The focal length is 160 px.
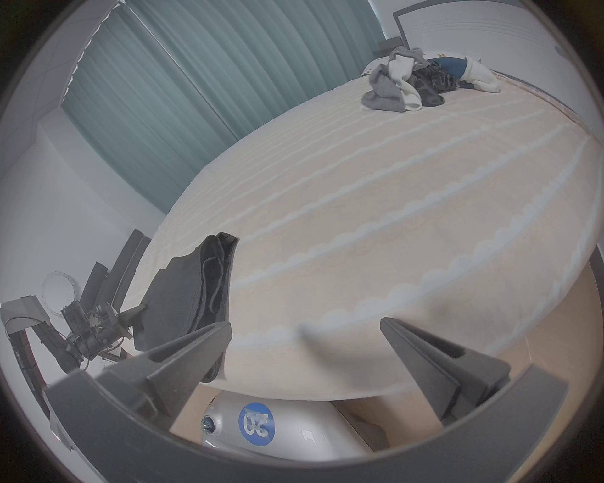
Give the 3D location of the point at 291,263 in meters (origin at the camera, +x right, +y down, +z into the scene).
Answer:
(-0.012, 0.025, 0.182)

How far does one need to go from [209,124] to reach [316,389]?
1934 mm

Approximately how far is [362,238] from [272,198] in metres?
0.18

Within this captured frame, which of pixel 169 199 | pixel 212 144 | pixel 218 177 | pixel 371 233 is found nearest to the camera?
pixel 371 233

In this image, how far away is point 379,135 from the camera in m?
0.25

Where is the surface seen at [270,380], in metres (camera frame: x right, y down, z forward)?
(-0.029, 0.127, 0.121)

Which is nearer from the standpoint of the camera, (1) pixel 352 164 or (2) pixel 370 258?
(2) pixel 370 258

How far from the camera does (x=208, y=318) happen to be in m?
0.17

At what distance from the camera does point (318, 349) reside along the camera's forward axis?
0.12 meters

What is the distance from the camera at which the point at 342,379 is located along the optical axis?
0.330 feet

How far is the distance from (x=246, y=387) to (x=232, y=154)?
104.1 centimetres

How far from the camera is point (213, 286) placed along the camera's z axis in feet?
0.64

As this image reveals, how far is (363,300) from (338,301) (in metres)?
0.02

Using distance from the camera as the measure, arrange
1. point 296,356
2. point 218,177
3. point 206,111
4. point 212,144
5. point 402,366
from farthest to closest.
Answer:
1. point 212,144
2. point 206,111
3. point 218,177
4. point 296,356
5. point 402,366

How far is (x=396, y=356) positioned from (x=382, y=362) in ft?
0.04

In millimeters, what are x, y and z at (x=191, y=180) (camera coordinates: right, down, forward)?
(-1357, -749, 1695)

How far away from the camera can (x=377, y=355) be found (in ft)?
0.32

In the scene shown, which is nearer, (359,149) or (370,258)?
(370,258)

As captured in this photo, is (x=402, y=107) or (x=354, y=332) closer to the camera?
(x=354, y=332)

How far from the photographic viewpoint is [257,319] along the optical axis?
0.529 ft

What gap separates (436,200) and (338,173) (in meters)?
0.14

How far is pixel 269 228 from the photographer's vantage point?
239 mm

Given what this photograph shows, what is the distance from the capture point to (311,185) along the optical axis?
0.25 m
